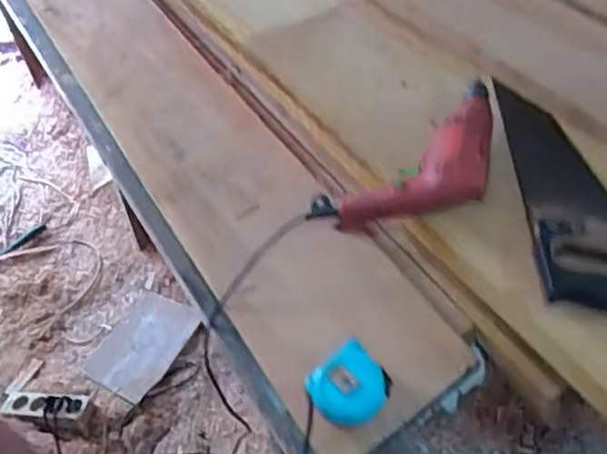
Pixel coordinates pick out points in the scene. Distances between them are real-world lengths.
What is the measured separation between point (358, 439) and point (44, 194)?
1.500 metres

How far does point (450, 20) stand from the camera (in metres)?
1.024

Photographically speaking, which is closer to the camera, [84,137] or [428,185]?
[428,185]

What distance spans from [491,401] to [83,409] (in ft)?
2.738

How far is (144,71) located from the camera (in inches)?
47.45

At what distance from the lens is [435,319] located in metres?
0.769

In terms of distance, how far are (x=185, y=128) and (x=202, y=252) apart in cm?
26.1

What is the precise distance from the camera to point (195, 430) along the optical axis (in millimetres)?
1305

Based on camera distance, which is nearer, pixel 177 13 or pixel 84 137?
pixel 177 13

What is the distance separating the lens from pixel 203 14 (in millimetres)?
1180

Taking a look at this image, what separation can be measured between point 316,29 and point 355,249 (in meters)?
0.414

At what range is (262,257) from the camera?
2.725 feet

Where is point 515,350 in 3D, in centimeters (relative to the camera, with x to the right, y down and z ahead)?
(24.0, 13.9, 73.4)

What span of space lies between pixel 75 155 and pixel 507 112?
144.5 centimetres

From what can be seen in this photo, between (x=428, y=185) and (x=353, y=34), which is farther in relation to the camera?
(x=353, y=34)

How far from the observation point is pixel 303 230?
32.19 inches

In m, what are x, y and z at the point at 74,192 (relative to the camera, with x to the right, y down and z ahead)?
(-0.666, -0.099, 1.884)

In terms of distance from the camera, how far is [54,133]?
2054mm

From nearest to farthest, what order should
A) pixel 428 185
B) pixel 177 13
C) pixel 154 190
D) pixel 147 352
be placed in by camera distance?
pixel 428 185 < pixel 154 190 < pixel 177 13 < pixel 147 352

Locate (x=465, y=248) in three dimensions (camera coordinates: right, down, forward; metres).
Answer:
(0.195, 0.026, 0.779)

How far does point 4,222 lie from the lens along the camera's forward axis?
1.817m

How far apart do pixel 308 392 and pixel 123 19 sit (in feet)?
2.946

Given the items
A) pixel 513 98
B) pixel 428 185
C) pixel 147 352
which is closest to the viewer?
pixel 428 185
